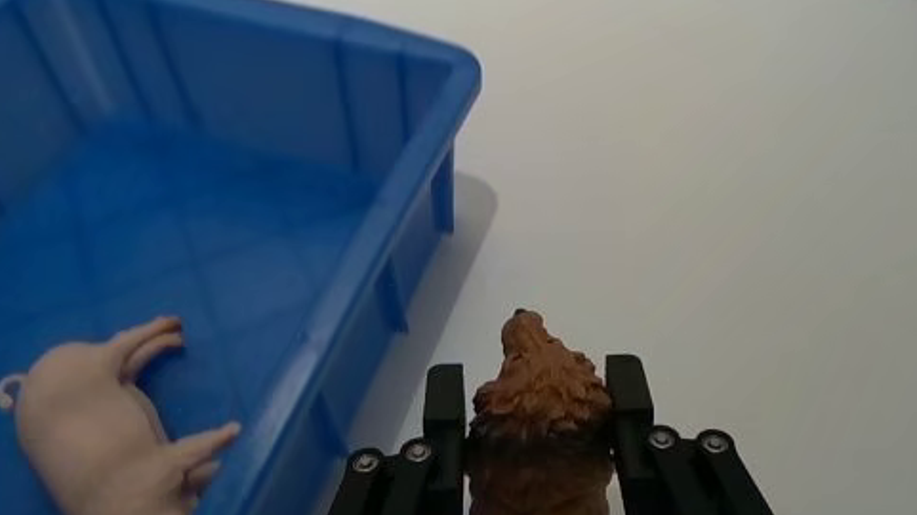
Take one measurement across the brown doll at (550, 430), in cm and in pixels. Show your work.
Real span ≈ 2.8 cm
Opposite edges: (471, 430), (605, 430)
Apparent span = 605 − 471 = 134 px
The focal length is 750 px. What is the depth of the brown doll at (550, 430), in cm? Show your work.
Depth = focal length × real span ÷ apparent span = 750 × 2.8 ÷ 134 = 15.7 cm
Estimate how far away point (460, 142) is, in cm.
32.9
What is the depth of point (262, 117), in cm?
29.7
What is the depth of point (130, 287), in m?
0.266
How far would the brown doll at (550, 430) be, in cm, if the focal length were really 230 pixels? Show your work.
Depth = focal length × real span ÷ apparent span = 230 × 2.8 ÷ 134 = 4.8 cm
